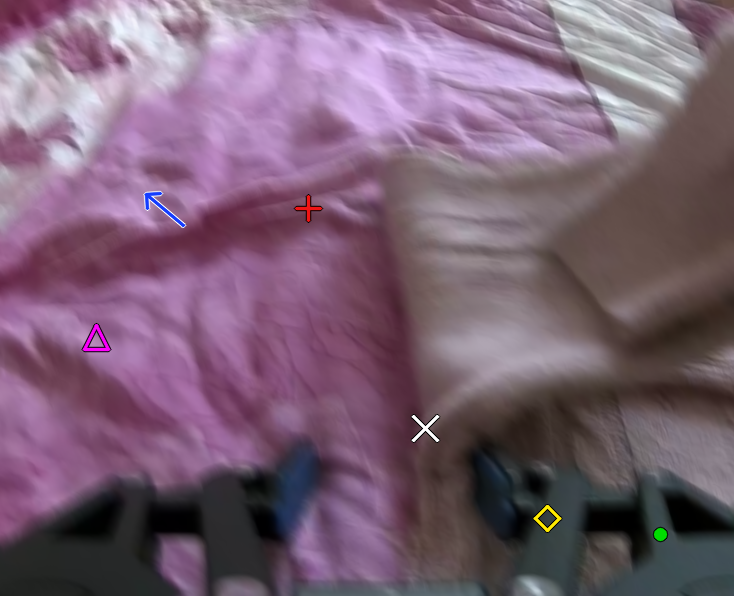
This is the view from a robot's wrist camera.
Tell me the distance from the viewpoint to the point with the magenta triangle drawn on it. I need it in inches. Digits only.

7.8

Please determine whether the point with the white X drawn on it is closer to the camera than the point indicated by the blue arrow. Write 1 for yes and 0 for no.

1

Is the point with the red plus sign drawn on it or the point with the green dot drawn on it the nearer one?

point with the green dot drawn on it

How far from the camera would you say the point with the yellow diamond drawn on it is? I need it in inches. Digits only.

3.0

